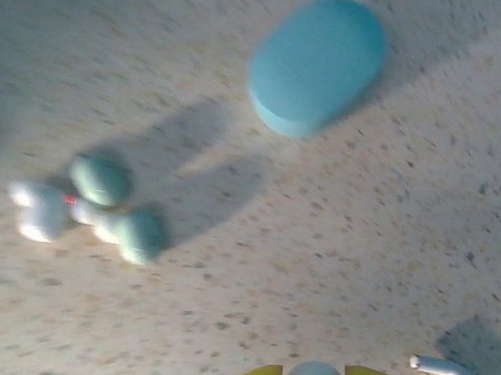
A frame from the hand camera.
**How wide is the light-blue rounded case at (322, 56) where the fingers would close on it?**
Roughly 0.041 m.

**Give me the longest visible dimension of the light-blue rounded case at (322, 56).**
My estimate is 0.060 m.

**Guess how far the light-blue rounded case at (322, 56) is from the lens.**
Somewhere near 0.152 m.

